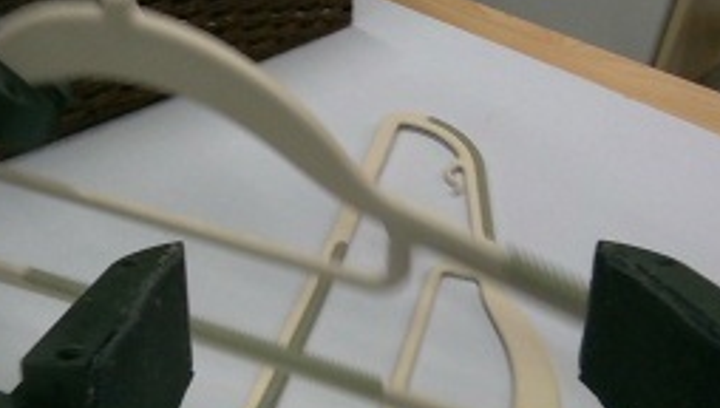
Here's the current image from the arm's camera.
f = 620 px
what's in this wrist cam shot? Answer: Two beige clothes hangers, the nearer one blurry, over a white surface with a wood edge, with a dark woven item at the back and dark gripper fingers in the lower corners.
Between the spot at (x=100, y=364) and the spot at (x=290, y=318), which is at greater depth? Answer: The spot at (x=290, y=318).
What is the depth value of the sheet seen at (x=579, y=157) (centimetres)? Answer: 39.9 centimeters.
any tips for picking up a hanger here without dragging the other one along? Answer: Grip one by its outer bar and lift it slowly, checking that it doesn't catch on the other.
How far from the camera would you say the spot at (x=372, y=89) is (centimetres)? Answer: 46.6 centimeters.
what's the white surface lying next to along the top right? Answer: It's next to a light brown wooden edge.
